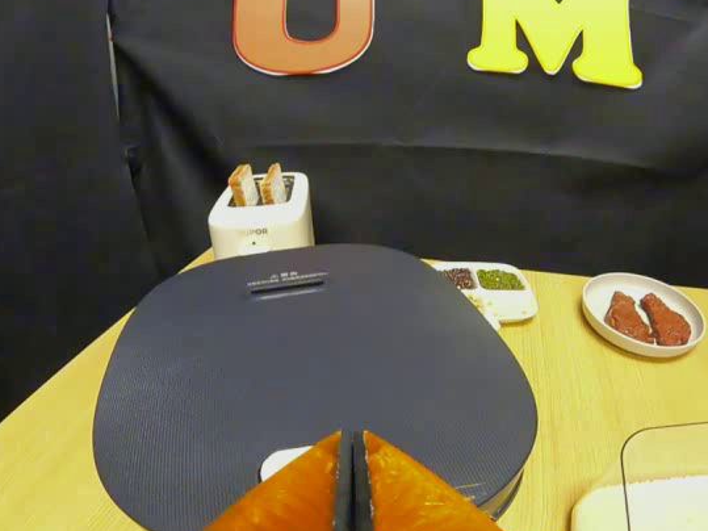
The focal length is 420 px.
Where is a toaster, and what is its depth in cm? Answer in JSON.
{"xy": [260, 217], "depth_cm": 45.1}
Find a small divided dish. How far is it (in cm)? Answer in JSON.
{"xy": [490, 287], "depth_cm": 58.9}
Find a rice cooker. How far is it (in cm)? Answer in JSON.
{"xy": [306, 369], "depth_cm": 18.5}
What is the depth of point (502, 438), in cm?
14.8
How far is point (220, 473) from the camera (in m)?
0.13
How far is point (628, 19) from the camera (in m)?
0.53
